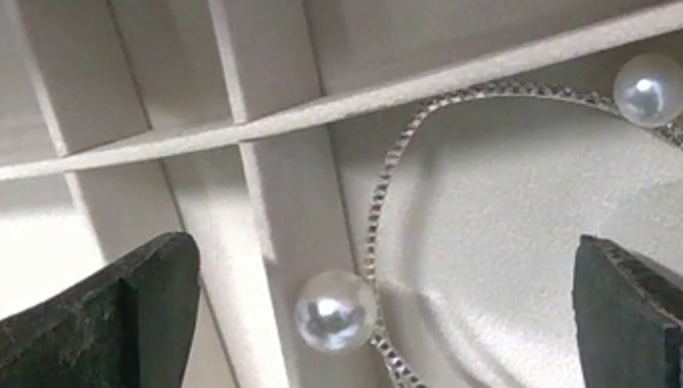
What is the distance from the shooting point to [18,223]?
0.241 m

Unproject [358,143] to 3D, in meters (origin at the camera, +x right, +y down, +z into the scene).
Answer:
(0.004, -0.010, 0.173)

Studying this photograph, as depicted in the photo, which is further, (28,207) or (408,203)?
(28,207)

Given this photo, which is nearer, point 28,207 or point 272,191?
point 272,191

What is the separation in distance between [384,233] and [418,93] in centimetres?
4.2

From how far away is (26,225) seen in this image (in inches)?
9.40

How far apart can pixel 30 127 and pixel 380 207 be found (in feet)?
0.337

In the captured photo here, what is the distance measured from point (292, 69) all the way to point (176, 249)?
0.041m

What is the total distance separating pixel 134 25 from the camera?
0.647 feet

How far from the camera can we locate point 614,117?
0.145 metres

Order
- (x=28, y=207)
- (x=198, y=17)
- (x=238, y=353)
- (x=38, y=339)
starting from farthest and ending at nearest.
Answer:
(x=28, y=207)
(x=238, y=353)
(x=198, y=17)
(x=38, y=339)

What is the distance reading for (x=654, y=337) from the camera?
0.097 metres

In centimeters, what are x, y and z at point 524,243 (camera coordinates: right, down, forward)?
(3.4, 0.9, 16.1)

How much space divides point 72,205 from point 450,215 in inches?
4.23

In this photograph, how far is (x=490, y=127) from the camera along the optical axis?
158 millimetres

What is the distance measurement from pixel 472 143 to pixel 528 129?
0.012 meters

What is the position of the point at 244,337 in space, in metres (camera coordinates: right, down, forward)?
(-0.022, 0.033, 0.206)

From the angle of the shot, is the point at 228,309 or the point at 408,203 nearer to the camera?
the point at 408,203

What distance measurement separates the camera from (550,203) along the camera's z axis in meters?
0.156

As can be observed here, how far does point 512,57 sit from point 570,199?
0.037 meters

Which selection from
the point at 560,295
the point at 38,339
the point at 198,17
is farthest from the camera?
the point at 198,17

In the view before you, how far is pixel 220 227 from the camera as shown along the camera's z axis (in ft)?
0.661

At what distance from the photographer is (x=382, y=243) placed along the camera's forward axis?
0.178 meters
